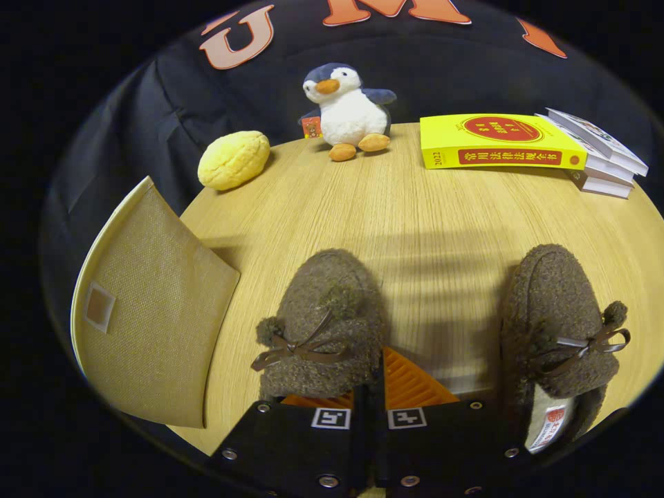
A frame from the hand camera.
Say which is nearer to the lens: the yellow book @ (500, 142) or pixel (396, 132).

the yellow book @ (500, 142)

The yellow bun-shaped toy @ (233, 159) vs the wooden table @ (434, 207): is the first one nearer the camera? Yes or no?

no

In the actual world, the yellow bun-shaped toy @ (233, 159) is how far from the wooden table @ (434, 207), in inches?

approximately 14.9 inches

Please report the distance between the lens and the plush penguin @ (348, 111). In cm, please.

approximately 32.1 centimetres

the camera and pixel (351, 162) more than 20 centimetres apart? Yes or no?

yes

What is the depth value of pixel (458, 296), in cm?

approximately 17.3 centimetres

